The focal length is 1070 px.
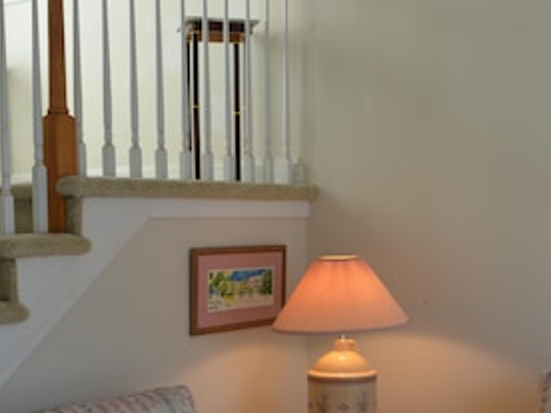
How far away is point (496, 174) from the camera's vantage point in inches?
156

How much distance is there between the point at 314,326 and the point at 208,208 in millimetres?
620

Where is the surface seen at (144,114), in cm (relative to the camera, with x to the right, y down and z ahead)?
(-59, -41, 496)

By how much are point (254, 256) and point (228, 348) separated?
14.6 inches

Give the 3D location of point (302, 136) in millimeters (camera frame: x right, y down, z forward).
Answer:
(114, -288, 4490)

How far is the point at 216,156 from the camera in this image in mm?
4713

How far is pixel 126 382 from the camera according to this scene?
3.65 meters

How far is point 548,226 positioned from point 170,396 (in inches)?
58.2

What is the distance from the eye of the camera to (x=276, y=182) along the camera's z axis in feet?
14.3

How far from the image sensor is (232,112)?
168 inches

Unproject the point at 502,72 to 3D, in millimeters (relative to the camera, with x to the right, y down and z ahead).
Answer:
(836, -493, 3941)

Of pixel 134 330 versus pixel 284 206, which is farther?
pixel 284 206

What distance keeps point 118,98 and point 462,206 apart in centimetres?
179

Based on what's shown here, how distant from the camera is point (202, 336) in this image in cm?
396

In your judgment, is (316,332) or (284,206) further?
(284,206)

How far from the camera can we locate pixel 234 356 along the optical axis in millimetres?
4101

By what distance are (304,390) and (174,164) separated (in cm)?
118

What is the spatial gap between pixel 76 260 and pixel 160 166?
20.0 inches

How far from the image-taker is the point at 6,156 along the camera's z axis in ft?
11.0

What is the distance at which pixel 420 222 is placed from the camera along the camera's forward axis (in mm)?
4152
